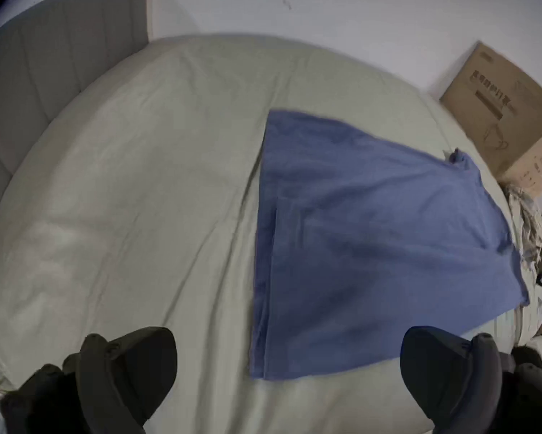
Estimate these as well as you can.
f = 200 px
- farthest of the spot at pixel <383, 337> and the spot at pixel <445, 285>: spot at pixel <445, 285>
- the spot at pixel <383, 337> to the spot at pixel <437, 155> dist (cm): 45.0
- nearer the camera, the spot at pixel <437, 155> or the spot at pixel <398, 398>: spot at pixel <398, 398>
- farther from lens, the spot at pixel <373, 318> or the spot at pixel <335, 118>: spot at pixel <335, 118>
